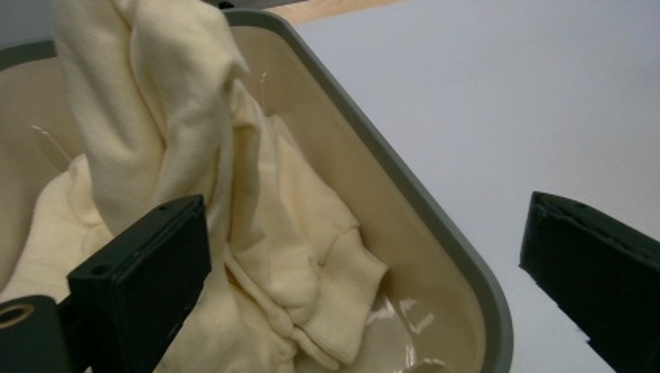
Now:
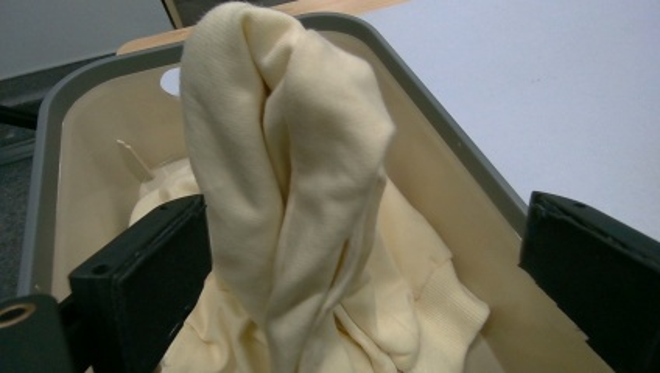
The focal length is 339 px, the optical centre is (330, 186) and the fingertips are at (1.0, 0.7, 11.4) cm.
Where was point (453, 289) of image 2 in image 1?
[354, 252]
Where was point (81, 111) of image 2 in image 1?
out of view
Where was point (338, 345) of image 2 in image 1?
[226, 293]
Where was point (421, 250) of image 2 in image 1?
[326, 219]
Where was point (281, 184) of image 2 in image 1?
[159, 128]
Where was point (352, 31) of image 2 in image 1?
[271, 27]
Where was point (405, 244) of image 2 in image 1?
[312, 214]
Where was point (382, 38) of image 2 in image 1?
[295, 32]
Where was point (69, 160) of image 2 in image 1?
out of view
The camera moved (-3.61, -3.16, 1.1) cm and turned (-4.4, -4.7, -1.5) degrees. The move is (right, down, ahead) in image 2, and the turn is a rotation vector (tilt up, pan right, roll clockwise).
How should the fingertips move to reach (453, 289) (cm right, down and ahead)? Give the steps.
Match in image 1: (354, 252)
Lens distortion: small
Corrected for the turn = (354, 252) rotated by (4.4, 4.7, 1.5) degrees = (380, 227)
Shift in x = 380 − 453 = -73 px
Pixels from centre = 380 − 330 = 50 px
Depth = (focal length × move right − pixels from centre × move ahead) ÷ shift = (339 × (-3.61) − 50 × 1.1) ÷ (-73) = (-1223.79 − 55) ÷ (-73) = -1278.79 ÷ (-73) = 17.5 cm
Right of the camera = (x − centre x) × depth ÷ focal length = (453 − 330) × 17.5 ÷ 339 = 6.3 cm
Down from the camera = (y − centre y) × depth ÷ focal length = (289 − 186) × 17.5 ÷ 339 = 5.3 cm
Offset = (right, down, depth) − fingertips = (6.3, 5.3, 17.5) − (1.0, 0.7, 11.4) = (5.3, 4.6, 6.1) cm
Between the fingers? no
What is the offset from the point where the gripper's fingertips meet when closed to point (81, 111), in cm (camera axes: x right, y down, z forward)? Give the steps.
Match in image 1: out of view, so can't triangulate
Depth by eye ≈ 19.3 cm
Right of the camera ≈ -14.3 cm
Down from the camera ≈ -4.4 cm
Offset = (right, down, depth) − fingertips = (-14.3, -4.4, 19.3) − (1.0, 0.7, 11.4) = (-15.3, -5.1, 7.9) cm
Between the fingers? no
